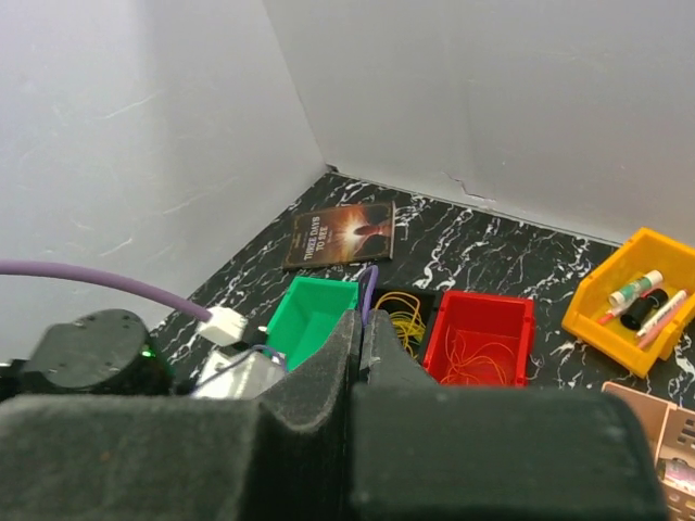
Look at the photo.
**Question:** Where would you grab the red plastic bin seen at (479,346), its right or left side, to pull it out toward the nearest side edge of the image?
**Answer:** right

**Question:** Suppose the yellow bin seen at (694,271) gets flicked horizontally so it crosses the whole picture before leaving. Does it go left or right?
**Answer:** left

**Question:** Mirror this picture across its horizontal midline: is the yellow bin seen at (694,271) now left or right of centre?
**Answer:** right

